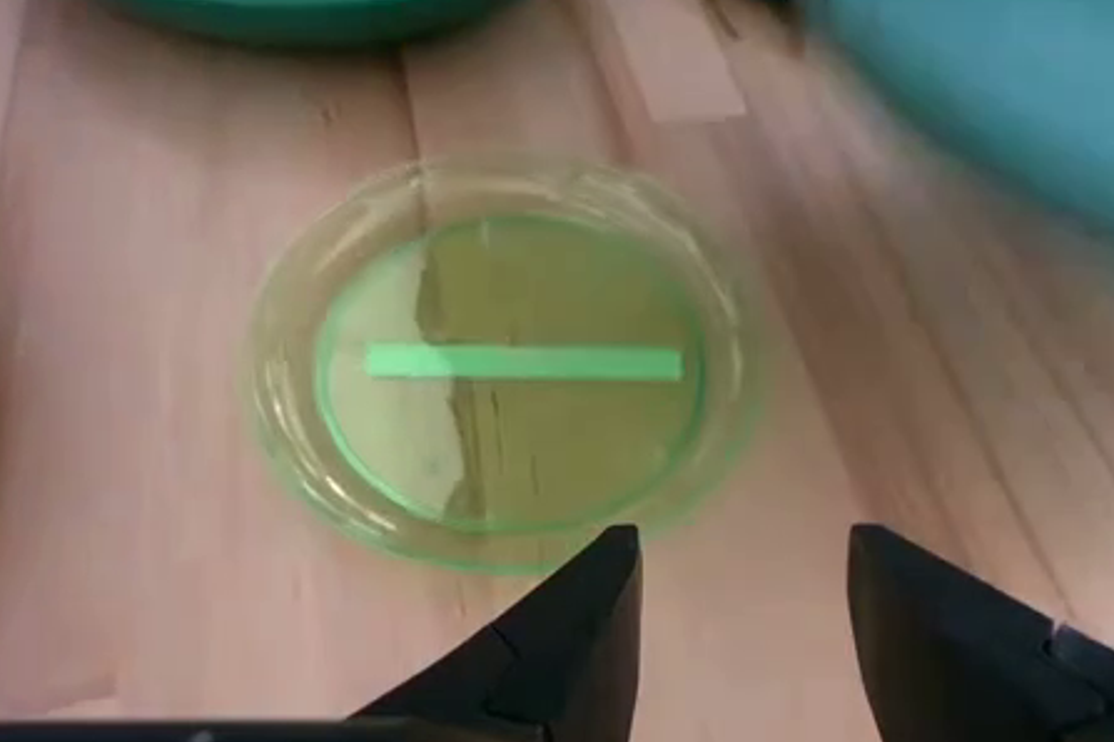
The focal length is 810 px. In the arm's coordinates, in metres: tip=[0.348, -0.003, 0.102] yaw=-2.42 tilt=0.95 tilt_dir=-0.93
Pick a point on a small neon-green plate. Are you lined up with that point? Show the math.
Small neon-green plate: pixel (504, 334)
Going straight down, the gripper lands at: (671, 738)
Offset right in the picture ≈ -0.055 m
Offset up in the picture ≈ 0.119 m
Picture right, in the arm's axes = (cos(yaw), sin(yaw)) = (cos(-2.42), sin(-2.42)) = (-0.751, -0.661)
Picture up, in the arm's axes = (-sin(yaw), cos(yaw)) = (0.661, -0.751)
Move = offset right × picture right + offset up × picture up = -0.055 × (-0.751, -0.661) + 0.119 × (0.661, -0.751) = (0.120, -0.053) m
Target = tip + move = (0.348, -0.003) + (0.120, -0.053) = (0.468, -0.056) m
Distance to move = √(0.120² + (-0.053)²) = 0.131 m
Lined up (within 0.02 m)? 0.131 ≥ 0.02, so no
